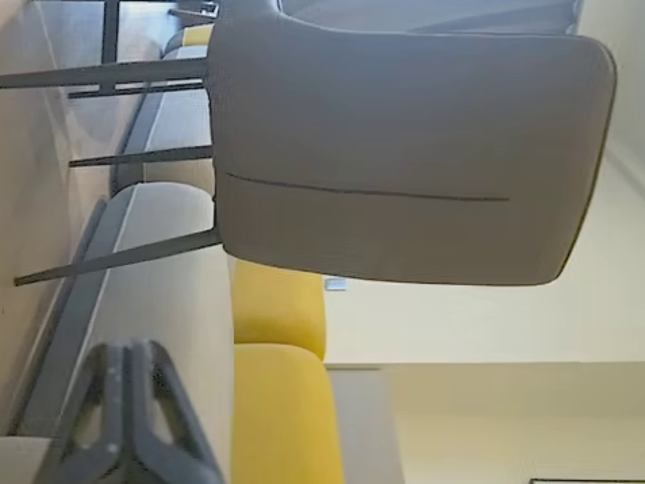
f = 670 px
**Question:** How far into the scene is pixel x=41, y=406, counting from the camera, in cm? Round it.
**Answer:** 111 cm.

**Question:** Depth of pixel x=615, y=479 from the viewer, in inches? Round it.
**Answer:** 107 in.

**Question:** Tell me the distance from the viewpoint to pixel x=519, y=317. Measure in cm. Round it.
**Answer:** 294 cm.

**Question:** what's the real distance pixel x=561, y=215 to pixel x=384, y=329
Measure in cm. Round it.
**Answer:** 182 cm.

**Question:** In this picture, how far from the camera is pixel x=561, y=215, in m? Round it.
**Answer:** 1.04 m.

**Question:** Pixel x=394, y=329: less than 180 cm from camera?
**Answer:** No.

